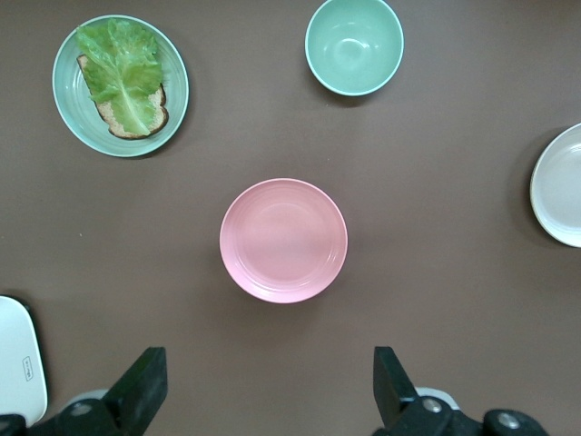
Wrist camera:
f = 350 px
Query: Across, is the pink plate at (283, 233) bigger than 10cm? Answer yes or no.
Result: yes
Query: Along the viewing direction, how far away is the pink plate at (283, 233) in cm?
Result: 56.8cm
